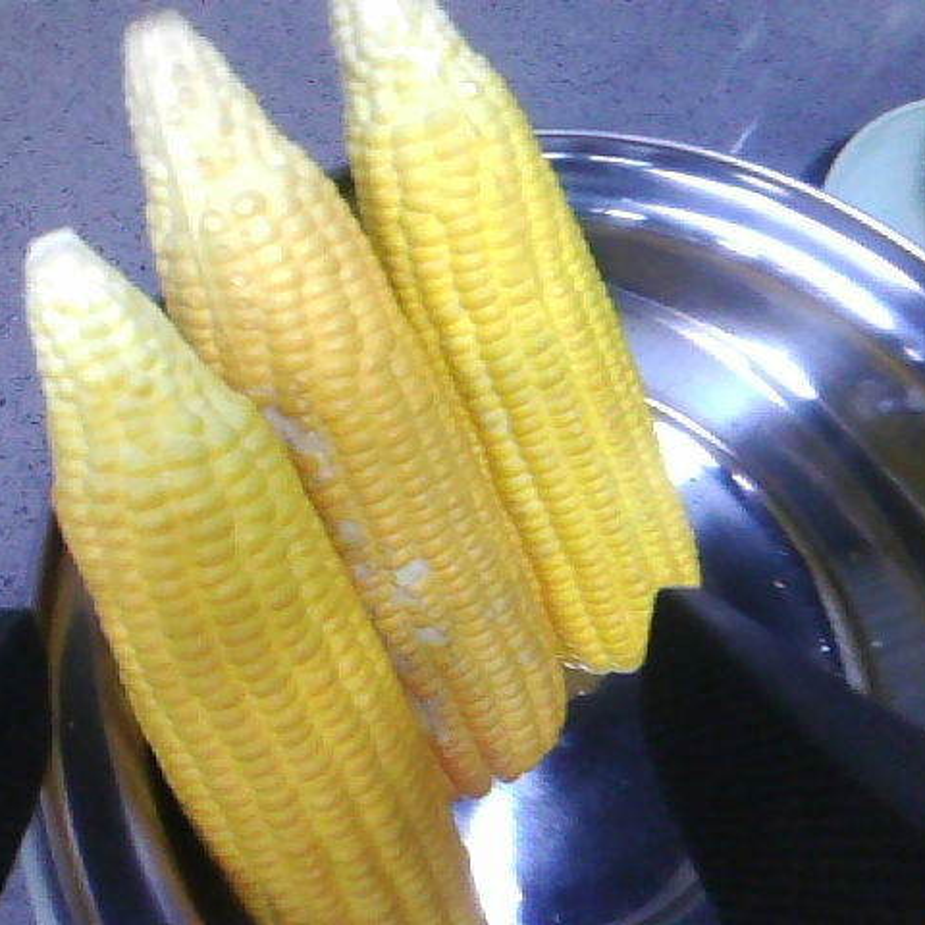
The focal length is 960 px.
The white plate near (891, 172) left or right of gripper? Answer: right
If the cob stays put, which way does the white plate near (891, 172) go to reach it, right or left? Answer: left
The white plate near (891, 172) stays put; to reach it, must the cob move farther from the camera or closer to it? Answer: farther
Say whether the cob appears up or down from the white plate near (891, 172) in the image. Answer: down
